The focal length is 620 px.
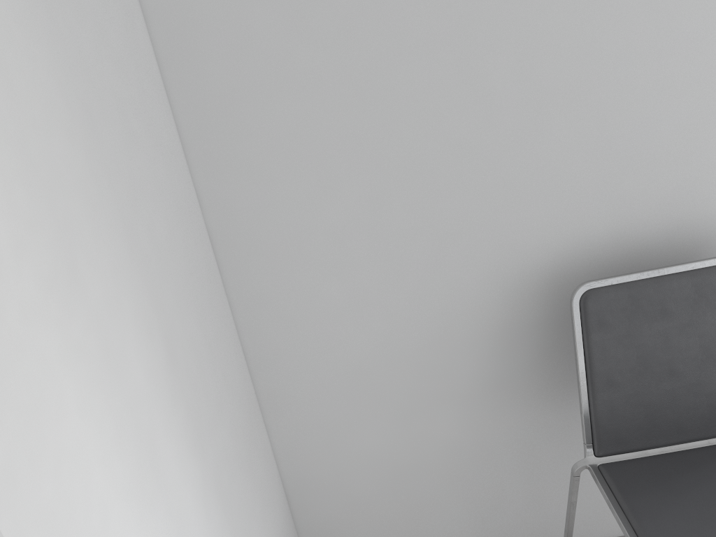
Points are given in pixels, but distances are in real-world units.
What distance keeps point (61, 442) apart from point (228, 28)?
812 millimetres

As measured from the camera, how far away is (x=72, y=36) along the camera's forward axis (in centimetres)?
81

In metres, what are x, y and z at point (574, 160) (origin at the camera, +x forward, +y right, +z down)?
(1.25, 0.44, -0.21)

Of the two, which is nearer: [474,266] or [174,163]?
[174,163]

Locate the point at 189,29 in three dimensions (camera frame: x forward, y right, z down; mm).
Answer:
(1138, -309, -434)

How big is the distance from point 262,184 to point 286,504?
80 cm

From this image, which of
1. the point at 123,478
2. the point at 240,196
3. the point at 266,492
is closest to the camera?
the point at 123,478

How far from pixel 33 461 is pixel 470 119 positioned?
95cm

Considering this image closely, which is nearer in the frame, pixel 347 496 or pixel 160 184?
pixel 160 184

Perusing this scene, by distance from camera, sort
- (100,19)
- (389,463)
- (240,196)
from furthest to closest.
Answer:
(389,463)
(240,196)
(100,19)

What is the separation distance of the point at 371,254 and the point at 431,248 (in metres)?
0.13

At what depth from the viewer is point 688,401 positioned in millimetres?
1257

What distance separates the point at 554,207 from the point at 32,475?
1.06 meters

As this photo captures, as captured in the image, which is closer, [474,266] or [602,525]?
[474,266]

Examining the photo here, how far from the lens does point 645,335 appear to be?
4.07 ft

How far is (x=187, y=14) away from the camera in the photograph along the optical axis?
1.13 metres

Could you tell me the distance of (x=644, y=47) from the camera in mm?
1177

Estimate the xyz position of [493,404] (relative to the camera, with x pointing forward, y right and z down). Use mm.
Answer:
(1458, 320, 325)

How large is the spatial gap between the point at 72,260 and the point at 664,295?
3.51 ft

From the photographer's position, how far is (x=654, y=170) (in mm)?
1265

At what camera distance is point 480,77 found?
1187 millimetres

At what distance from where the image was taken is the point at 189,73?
117 centimetres

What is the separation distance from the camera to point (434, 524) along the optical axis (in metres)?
1.59
